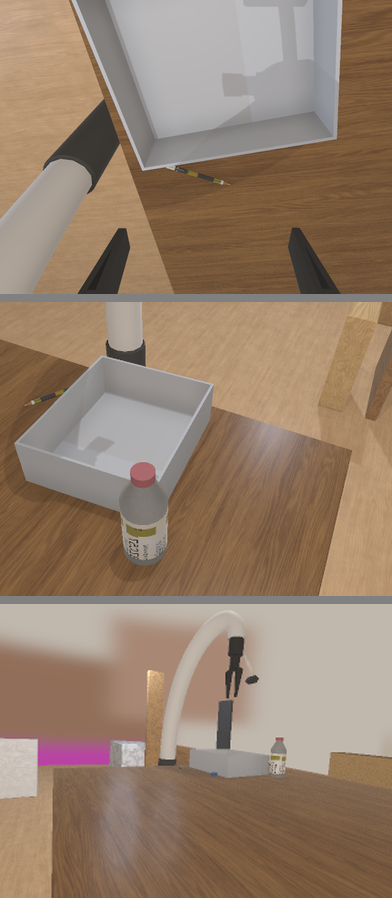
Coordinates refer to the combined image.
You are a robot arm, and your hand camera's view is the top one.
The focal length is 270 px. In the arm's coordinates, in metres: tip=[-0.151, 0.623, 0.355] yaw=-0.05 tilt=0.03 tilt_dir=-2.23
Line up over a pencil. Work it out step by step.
Pencil: at (198, 175)
Going straight down, the gripper lands at: (213, 55)
Offset right in the picture ≈ -0.024 m
Offset up in the picture ≈ -0.206 m
Picture right, in the arm's axes = (cos(yaw), sin(yaw)) = (cos(-0.05), sin(-0.05)) = (0.999, -0.050)
Picture up, in the arm's axes = (-sin(yaw), cos(yaw)) = (0.050, 0.999)
Move = offset right × picture right + offset up × picture up = -0.024 × (0.999, -0.050) + (-0.206) × (0.050, 0.999) = (-0.034, -0.205) m
New position = tip + move = (-0.151, 0.623) + (-0.034, -0.205) = (-0.185, 0.418) m
Length of the move = √((-0.034)² + (-0.205)²) = 0.208 m
Already lined up (within 0.02 m)? 0.208 ≥ 0.02, so no
